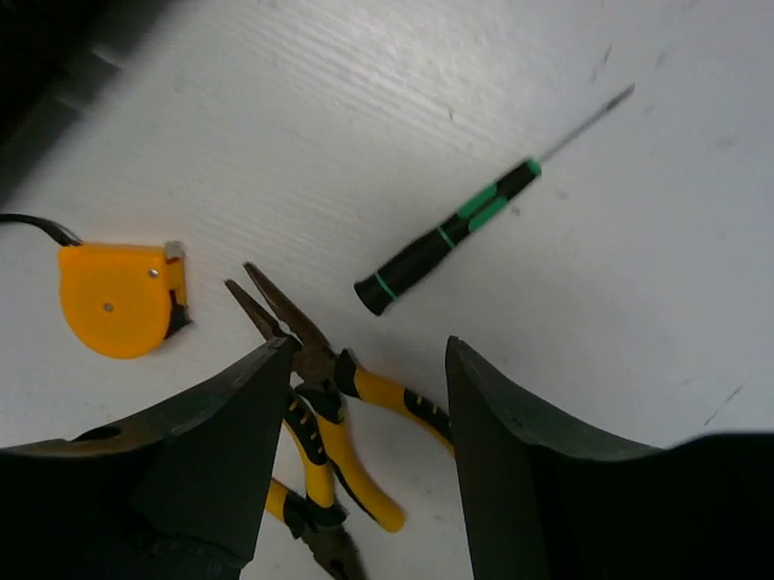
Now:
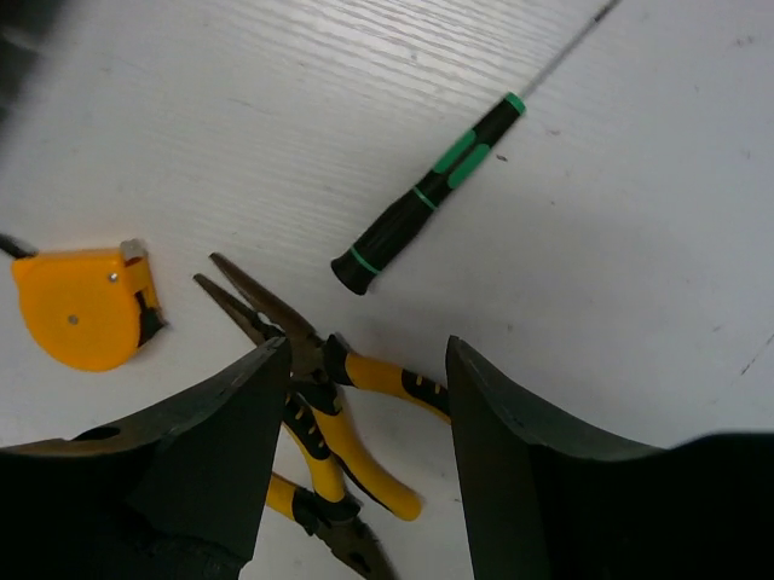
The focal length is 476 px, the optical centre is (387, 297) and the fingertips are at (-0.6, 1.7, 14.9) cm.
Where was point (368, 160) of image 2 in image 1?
[399, 198]
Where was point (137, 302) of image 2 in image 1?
[170, 299]
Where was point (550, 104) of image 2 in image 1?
[562, 171]
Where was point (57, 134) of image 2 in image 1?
[121, 139]
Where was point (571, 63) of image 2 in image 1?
[583, 139]
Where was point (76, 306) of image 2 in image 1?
[113, 295]
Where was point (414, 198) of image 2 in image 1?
[437, 236]
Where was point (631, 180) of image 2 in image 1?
[624, 244]
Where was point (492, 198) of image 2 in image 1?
[504, 245]
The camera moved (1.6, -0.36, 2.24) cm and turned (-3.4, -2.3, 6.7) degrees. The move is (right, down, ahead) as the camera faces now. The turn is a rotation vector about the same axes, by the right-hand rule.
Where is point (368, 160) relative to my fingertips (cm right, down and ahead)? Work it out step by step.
Match in image 1: (399, 198)
Lens distortion: small
Without the rotation = (399, 198) rotated by (3.4, 2.3, -6.7) degrees = (405, 166)
Disparity in x = 405 - 368 = 37 px
Pixels from centre = 405 - 387 = 18 px
Depth = (focal length · move right - pixels from centre · move ahead) / disparity = (476 · 1.6 - 18 · 2.24) / 37 = (761.6 - 40.32) / 37 = 721.28 / 37 = 19.5 cm
Right of the camera = (x - centre x) · depth / focal length = (368 - 387) · 19.5 / 476 = -0.8 cm
Down from the camera = (y - centre y) · depth / focal length = (160 - 297) · 19.5 / 476 = -5.6 cm
From the fingertips = (right, down, depth) - fingertips = (-0.8, -5.6, 19.5) - (-0.6, 1.7, 14.9) = (-0.2, -7.3, 4.6) cm
Would the fingertips close on that exact spot? no
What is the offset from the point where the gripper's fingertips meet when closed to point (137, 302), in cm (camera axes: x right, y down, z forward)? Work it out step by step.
Match in image 1: (170, 299)
Lens distortion: small
Without the rotation = (170, 299) rotated by (3.4, 2.3, -6.7) degrees = (193, 295)
Disparity in x = 193 - 137 = 56 px
Pixels from centre = 193 - 387 = -194 px
Depth = (focal length · move right - pixels from centre · move ahead) / disparity = (476 · 1.6 - (-194) · 2.24) / 56 = (761.6 - (-434.56)) / 56 = 1196.16 / 56 = 21.4 cm
Right of the camera ≈ -11.4 cm
Down from the camera ≈ 0.3 cm
From the fingertips = (right, down, depth) - fingertips = (-11.4, 0.3, 21.4) - (-0.6, 1.7, 14.9) = (-10.8, -1.4, 6.5) cm
Would the fingertips close on that exact spot? no
